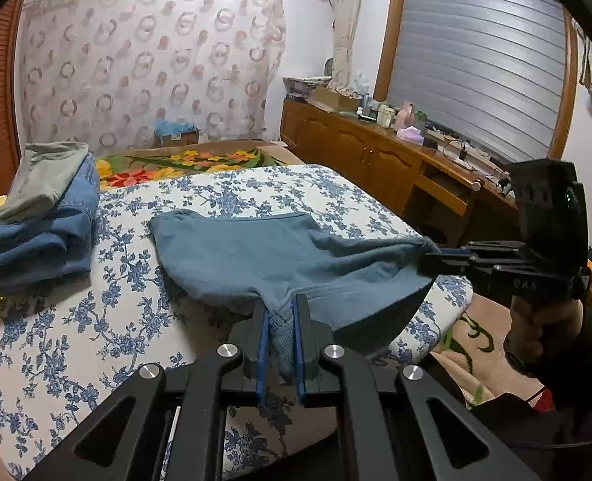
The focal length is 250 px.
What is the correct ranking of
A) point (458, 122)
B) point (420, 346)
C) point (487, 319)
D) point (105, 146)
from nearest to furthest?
1. point (420, 346)
2. point (487, 319)
3. point (458, 122)
4. point (105, 146)

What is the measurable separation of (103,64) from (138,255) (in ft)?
6.461

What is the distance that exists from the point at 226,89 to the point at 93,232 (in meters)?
1.971

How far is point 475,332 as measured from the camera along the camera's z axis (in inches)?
20.79

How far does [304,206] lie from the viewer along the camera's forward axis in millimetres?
442

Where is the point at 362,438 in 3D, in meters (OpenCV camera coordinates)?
(0.016, 0.044, 0.043)

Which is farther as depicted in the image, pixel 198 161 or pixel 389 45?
pixel 389 45

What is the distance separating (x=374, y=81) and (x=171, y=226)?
2.085 meters

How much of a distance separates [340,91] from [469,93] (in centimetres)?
100.2

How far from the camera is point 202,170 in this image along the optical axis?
44.27 inches

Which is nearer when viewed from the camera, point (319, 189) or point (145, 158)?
point (319, 189)

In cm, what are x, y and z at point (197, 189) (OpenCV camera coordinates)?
(-17.6, -9.1, 42.7)

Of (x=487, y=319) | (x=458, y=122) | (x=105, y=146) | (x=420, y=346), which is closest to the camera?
(x=420, y=346)

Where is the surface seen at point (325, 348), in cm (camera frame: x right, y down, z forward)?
(1.0, 3.4, 7.6)

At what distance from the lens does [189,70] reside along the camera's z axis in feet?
5.083

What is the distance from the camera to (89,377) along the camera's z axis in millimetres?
145

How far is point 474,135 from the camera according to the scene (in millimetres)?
1277

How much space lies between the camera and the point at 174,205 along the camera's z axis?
14.81 inches

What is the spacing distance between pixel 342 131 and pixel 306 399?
6.048 ft

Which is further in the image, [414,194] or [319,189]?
[414,194]

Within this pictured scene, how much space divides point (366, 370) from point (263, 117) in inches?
92.48

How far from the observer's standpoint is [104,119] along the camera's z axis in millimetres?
1375

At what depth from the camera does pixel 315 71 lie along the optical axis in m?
2.073
